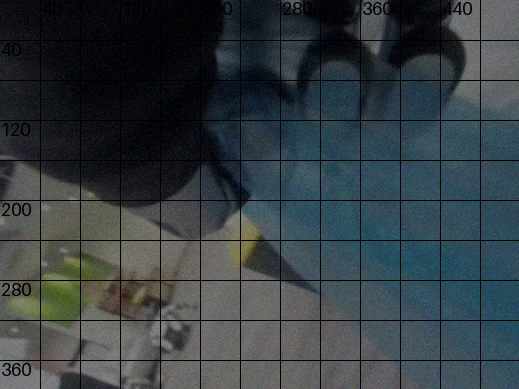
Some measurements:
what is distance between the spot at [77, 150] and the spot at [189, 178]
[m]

0.029 metres

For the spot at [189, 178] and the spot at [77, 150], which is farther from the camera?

The spot at [189, 178]

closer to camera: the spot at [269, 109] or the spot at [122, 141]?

The spot at [122, 141]

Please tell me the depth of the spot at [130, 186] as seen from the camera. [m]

0.079 metres

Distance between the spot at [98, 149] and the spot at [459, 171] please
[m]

0.089 metres

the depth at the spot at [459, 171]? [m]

0.106 metres

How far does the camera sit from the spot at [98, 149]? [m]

0.064 metres

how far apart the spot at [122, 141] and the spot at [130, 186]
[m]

0.015 metres

